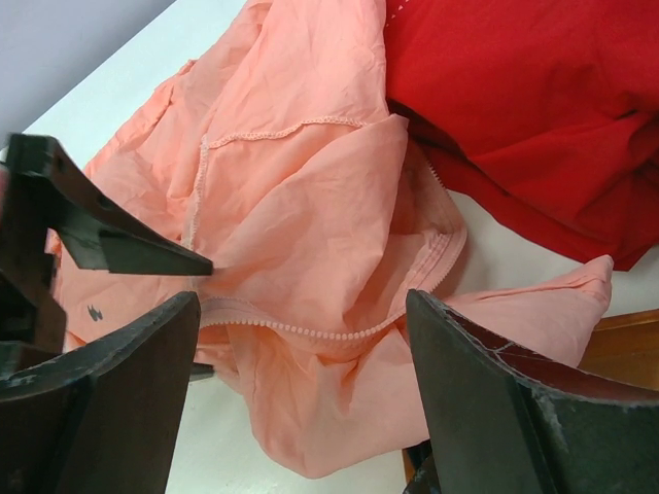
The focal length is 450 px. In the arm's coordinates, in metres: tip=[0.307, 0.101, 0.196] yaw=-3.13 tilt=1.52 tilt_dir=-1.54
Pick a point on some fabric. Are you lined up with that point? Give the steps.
Fabric: pixel (576, 97)
Where the gripper would land if lowered vertically: (360, 381)
Gap right in the image ≈ 0.132 m
Gap up in the image ≈ 0.125 m
Image right, in the arm's axes = (cos(yaw), sin(yaw)) = (cos(-3.13), sin(-3.13)) = (-1.000, -0.012)
Image up, in the arm's axes = (-sin(yaw), cos(yaw)) = (0.012, -1.000)
Move = gap right · image right + gap up · image up = 0.132 · (-1.000, -0.012) + 0.125 · (0.012, -1.000) = (-0.131, -0.127) m
Goal = tip + move = (0.307, 0.101) + (-0.131, -0.127) = (0.176, -0.026) m
Length of the move = √((-0.131)² + (-0.127)²) = 0.182 m
Lined up (within 0.02 m)? 0.182 ≥ 0.02, so no
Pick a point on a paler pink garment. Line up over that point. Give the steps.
Paler pink garment: pixel (264, 165)
Where the gripper would land if lowered vertically: (360, 381)
Gap right in the image ≈ -0.057 m
Gap up in the image ≈ 0.163 m
Image right, in the arm's axes = (cos(yaw), sin(yaw)) = (cos(-3.13), sin(-3.13)) = (-1.000, -0.012)
Image up, in the arm's axes = (-sin(yaw), cos(yaw)) = (0.012, -1.000)
Move = gap right · image right + gap up · image up = -0.057 · (-1.000, -0.012) + 0.163 · (0.012, -1.000) = (0.059, -0.162) m
Goal = tip + move = (0.307, 0.101) + (0.059, -0.162) = (0.366, -0.061) m
Length of the move = √(0.059² + (-0.162)²) = 0.172 m
Lined up already (within 0.02 m)? 0.172 ≥ 0.02, so no
